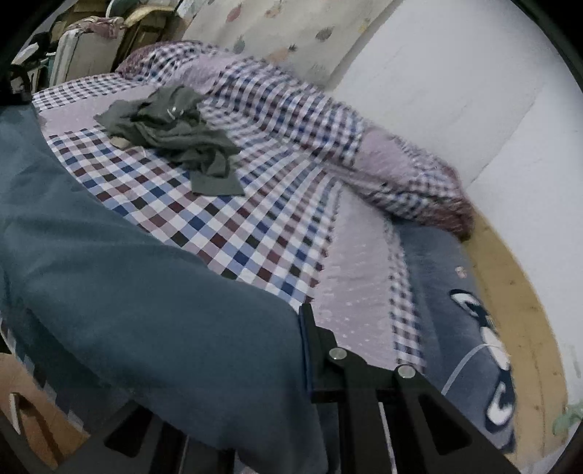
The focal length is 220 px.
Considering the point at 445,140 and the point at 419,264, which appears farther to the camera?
the point at 445,140

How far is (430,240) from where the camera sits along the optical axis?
2.585 ft

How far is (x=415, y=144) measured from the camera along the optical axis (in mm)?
1031

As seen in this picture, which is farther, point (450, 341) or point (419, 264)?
point (419, 264)

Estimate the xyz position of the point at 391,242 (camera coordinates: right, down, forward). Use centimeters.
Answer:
(39.4, -4.4, 78.9)

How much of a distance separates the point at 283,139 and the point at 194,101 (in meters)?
0.396

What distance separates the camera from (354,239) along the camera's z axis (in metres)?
0.610

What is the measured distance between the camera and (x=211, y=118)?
636mm

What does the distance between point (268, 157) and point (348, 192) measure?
359 mm

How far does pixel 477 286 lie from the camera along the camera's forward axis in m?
0.607

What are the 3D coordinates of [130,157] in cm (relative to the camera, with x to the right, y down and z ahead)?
(-31.0, -19.1, 33.4)

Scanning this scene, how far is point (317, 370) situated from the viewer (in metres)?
0.072

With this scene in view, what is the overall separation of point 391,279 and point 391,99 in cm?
100.6

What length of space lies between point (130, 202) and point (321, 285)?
368 millimetres

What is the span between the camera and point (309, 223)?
529 mm

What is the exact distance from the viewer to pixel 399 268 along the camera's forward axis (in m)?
0.682
